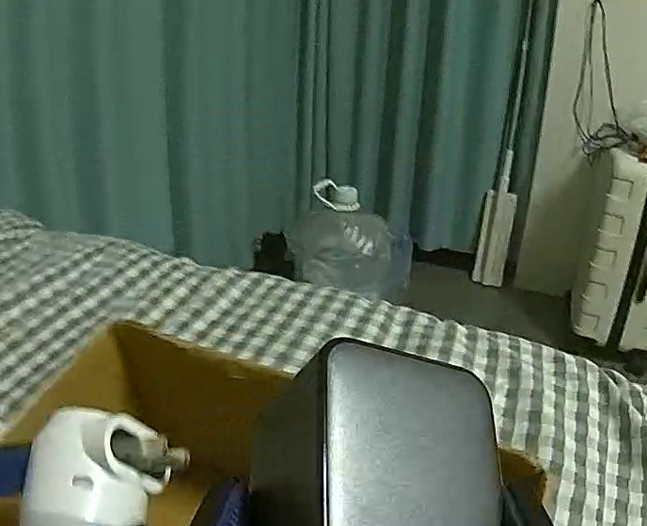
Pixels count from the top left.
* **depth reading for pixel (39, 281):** 0.51 m
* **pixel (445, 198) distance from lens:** 2.19 m
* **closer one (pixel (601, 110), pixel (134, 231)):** pixel (134, 231)
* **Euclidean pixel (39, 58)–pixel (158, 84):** 0.40 m
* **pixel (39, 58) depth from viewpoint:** 1.13 m
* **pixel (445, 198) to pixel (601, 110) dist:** 0.69 m
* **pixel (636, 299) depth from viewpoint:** 1.52 m
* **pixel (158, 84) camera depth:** 1.48 m
